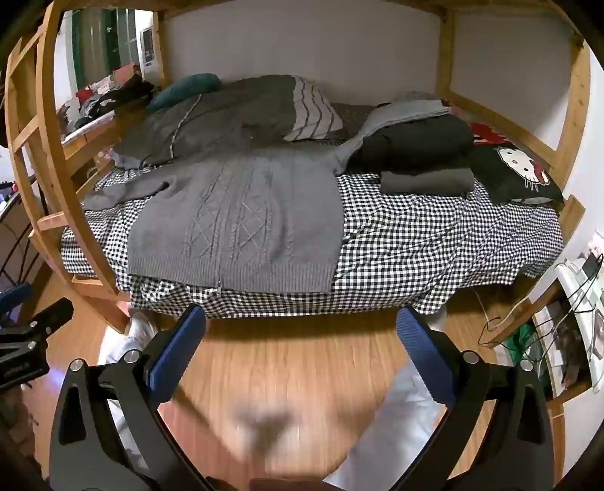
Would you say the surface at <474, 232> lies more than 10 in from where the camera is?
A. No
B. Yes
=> B
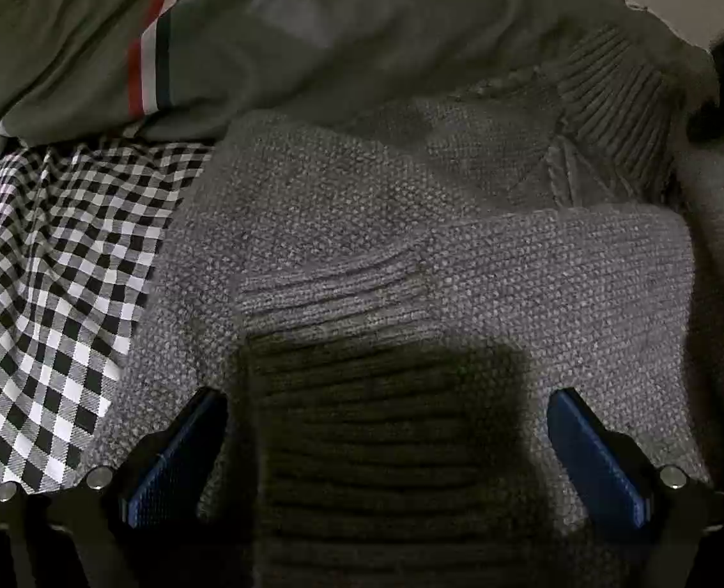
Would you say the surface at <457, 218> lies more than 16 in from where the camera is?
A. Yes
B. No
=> B
